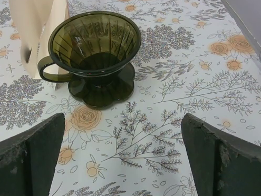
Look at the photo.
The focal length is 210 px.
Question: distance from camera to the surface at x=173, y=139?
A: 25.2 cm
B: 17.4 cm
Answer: A: 25.2 cm

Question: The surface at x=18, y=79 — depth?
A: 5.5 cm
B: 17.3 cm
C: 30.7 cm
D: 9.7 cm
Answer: C: 30.7 cm

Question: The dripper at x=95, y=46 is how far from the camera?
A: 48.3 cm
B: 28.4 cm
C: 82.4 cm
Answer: B: 28.4 cm

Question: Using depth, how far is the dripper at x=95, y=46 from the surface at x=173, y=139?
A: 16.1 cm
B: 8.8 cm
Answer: A: 16.1 cm

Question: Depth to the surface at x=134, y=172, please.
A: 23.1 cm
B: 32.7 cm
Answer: A: 23.1 cm

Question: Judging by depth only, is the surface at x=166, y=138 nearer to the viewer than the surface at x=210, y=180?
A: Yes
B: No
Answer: B: No

